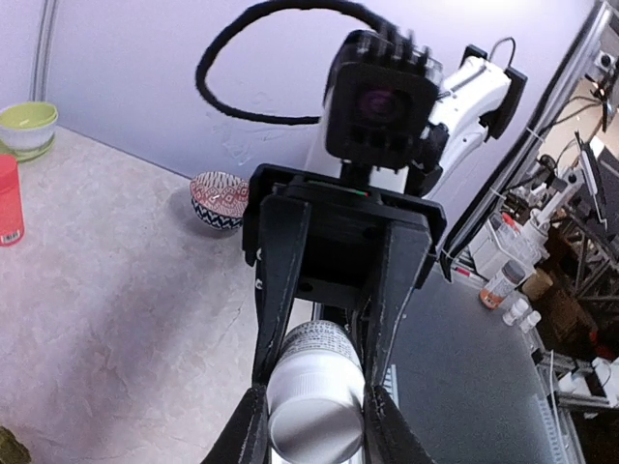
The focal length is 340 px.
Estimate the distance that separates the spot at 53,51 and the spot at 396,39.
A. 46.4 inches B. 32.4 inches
B
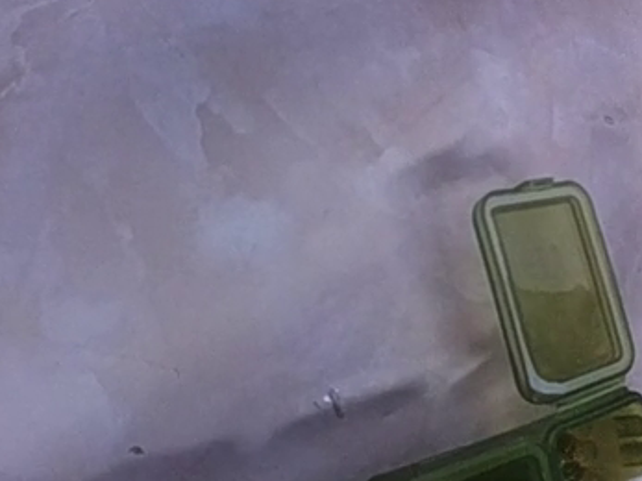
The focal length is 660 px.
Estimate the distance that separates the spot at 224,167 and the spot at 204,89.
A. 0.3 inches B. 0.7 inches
B
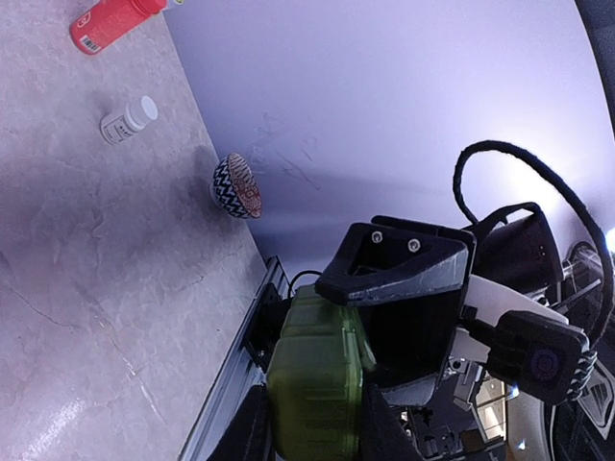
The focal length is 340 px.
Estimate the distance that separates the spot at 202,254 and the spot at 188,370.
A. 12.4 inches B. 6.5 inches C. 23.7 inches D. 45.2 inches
B
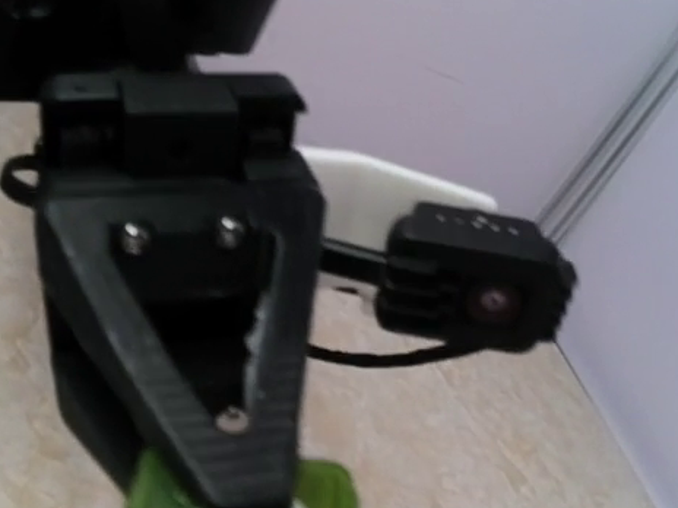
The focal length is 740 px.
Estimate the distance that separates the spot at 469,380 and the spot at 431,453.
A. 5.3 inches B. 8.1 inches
A
